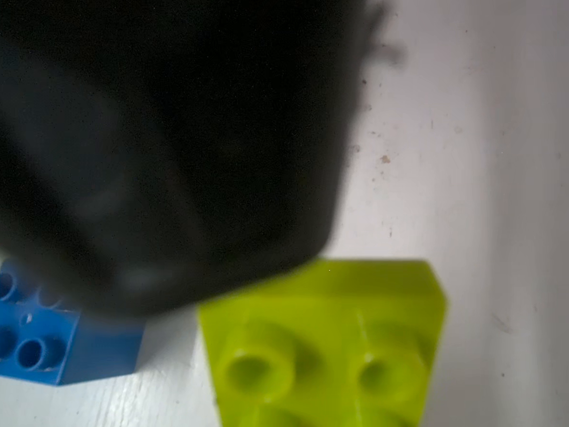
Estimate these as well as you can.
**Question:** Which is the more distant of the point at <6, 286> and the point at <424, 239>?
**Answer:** the point at <424, 239>

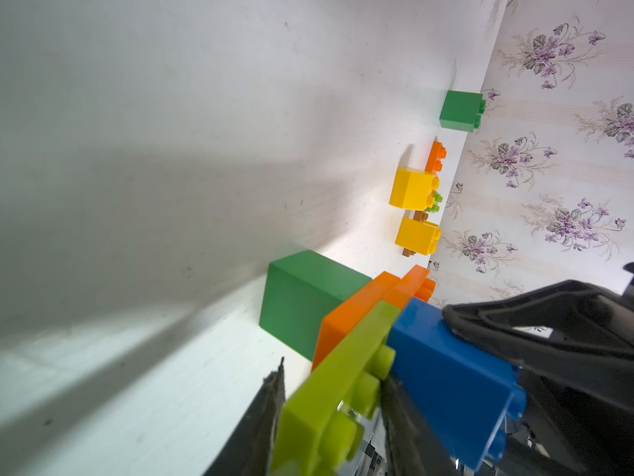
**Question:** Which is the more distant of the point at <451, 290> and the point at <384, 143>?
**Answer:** the point at <451, 290>

